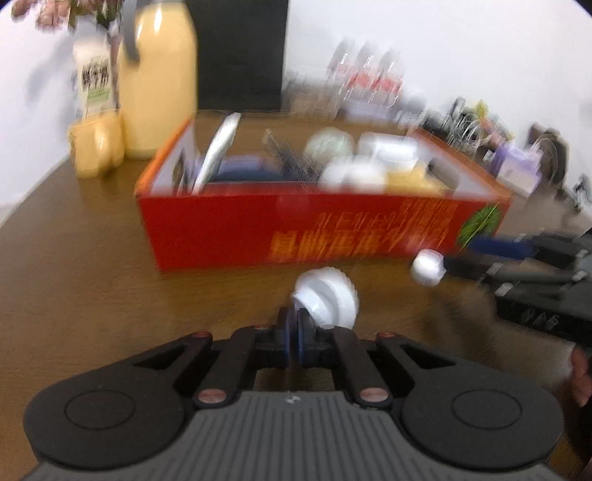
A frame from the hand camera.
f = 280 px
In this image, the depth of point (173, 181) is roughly 9 in.
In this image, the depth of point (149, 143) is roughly 15 in.
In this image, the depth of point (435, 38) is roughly 21 in.
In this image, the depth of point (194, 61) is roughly 14 in.
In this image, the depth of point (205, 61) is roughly 17 in.
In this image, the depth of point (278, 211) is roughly 7 in.
